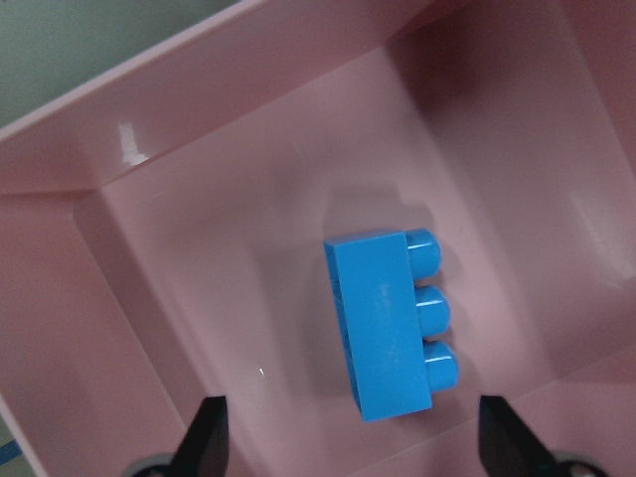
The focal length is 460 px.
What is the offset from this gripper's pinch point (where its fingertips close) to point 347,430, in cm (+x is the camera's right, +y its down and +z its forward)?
(0.4, 5.7, 11.8)

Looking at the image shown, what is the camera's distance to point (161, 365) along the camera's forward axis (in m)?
0.276

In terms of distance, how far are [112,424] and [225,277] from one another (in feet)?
0.308

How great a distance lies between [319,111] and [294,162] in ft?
0.105

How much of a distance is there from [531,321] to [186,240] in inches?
8.16

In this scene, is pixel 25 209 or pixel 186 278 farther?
pixel 186 278

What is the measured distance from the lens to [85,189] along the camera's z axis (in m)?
0.261

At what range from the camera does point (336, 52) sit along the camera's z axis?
0.771 ft

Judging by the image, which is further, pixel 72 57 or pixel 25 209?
pixel 72 57

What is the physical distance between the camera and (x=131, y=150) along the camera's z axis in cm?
23.2

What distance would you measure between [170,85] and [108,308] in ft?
0.472

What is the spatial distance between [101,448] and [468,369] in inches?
7.83

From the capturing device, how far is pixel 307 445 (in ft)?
0.916

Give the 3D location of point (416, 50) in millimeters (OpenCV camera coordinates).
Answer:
(54, -107, 258)

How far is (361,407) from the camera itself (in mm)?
241

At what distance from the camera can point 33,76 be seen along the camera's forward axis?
26.5 centimetres

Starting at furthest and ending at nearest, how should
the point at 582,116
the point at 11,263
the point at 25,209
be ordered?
the point at 582,116, the point at 25,209, the point at 11,263

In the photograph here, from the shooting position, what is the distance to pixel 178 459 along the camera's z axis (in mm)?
113

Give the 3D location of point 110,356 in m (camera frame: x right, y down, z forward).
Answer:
(-0.112, 0.062, 0.247)

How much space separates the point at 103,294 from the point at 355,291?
14.6 centimetres

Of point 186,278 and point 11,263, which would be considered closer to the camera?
point 11,263

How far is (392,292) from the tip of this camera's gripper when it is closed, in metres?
0.084

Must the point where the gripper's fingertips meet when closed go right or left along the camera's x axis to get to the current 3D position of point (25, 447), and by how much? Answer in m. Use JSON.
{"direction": "left", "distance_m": 0.127}

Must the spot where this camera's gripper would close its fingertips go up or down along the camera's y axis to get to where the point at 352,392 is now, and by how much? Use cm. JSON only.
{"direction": "down", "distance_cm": 2.8}

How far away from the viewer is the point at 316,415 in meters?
0.277

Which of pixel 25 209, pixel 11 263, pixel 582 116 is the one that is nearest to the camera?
pixel 11 263

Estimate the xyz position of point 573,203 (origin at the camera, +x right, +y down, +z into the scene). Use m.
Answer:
(0.145, -0.021, 0.263)
